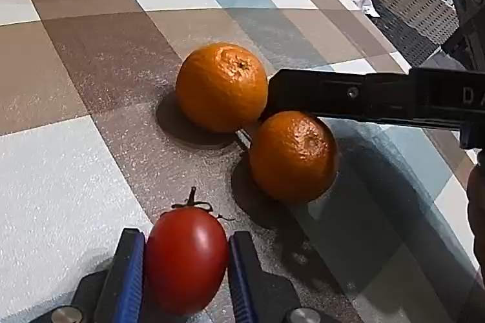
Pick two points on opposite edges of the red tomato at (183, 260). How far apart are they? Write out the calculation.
Real span ≈ 3.2 cm
Opposite edges: (149, 290), (223, 226)
Span in the image = √((223 − 149)² + (290 − 226)²) = 98 px
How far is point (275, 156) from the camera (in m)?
0.18
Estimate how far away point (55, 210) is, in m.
0.15
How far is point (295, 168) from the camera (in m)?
0.18
